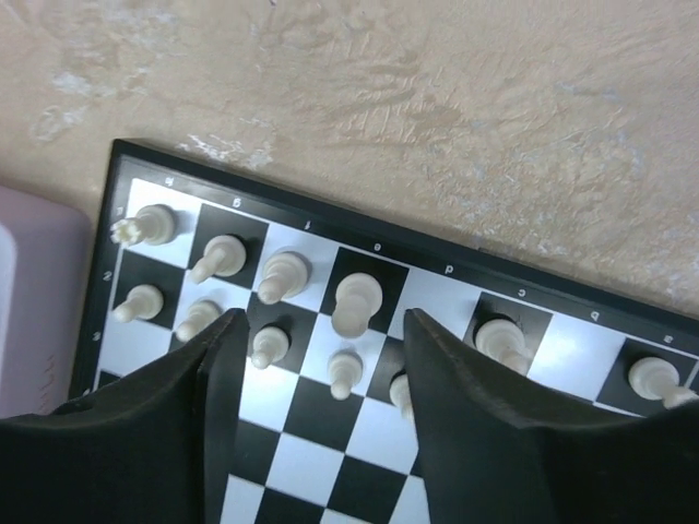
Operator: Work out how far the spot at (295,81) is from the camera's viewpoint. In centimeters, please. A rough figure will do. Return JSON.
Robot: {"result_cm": 21}
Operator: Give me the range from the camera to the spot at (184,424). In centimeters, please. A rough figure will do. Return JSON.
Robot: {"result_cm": 8}
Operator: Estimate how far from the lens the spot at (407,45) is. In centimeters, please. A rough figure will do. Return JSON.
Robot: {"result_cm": 20}
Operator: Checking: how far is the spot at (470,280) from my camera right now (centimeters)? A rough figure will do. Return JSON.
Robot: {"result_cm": 20}
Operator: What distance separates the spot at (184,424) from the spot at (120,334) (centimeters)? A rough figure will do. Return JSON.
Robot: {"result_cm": 16}
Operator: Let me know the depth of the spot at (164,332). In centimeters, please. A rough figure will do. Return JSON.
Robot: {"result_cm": 22}
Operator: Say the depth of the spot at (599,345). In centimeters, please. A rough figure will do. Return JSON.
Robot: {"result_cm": 20}
